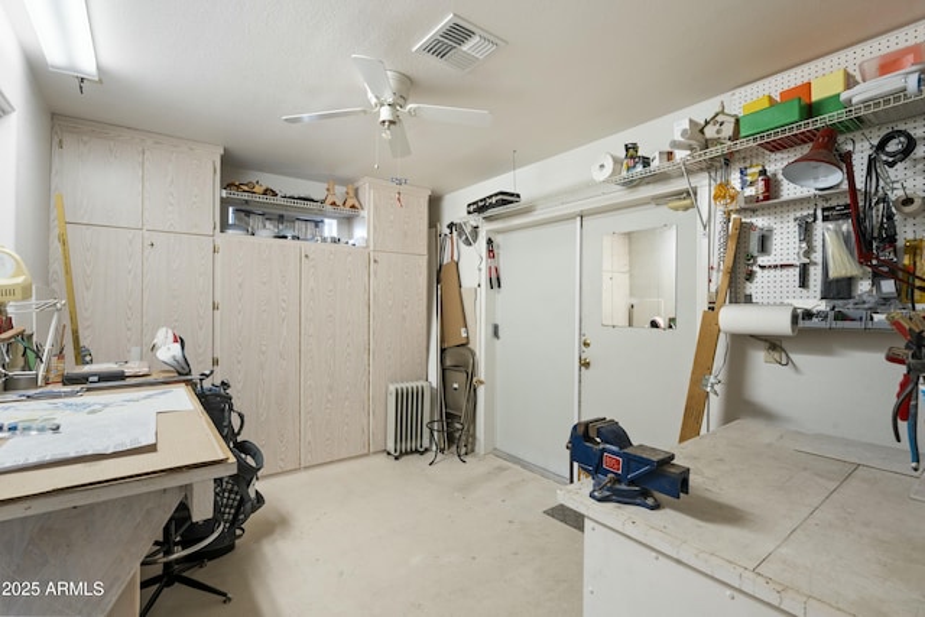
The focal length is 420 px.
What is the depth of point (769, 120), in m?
1.77
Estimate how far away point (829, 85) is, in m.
1.68
